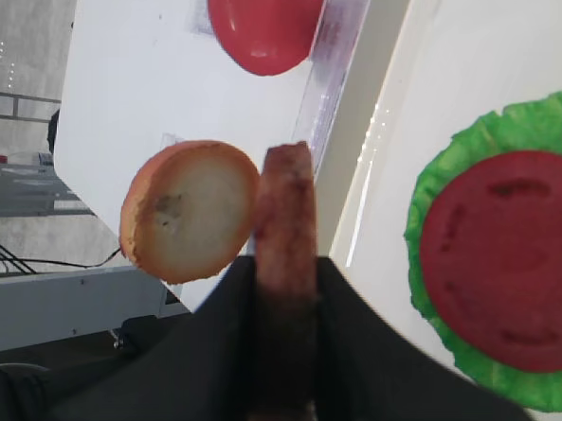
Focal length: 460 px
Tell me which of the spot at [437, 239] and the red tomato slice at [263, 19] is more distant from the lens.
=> red tomato slice at [263, 19]
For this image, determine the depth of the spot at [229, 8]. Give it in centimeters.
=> 23.5
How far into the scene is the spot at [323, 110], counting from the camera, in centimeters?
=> 28.0
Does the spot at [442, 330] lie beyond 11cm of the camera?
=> yes
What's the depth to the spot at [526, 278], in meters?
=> 0.179
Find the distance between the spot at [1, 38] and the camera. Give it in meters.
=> 3.236
